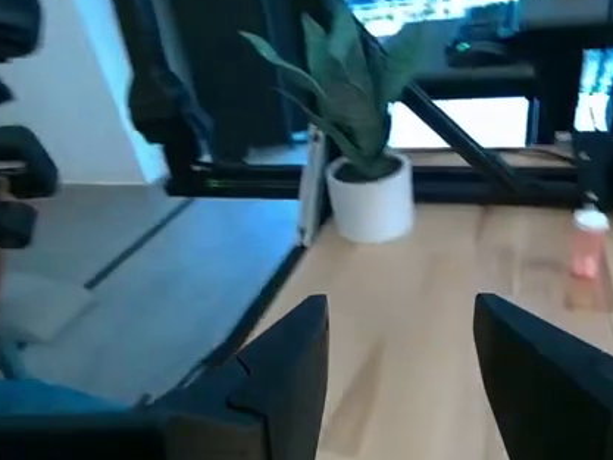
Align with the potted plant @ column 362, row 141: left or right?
Left.
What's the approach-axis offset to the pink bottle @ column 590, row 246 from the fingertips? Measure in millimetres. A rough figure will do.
302 mm.
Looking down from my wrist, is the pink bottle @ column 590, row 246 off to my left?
No.
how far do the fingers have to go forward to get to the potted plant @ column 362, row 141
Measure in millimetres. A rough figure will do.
406 mm.
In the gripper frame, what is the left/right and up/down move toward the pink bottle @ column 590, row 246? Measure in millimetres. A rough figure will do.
193 mm right, 109 mm down.
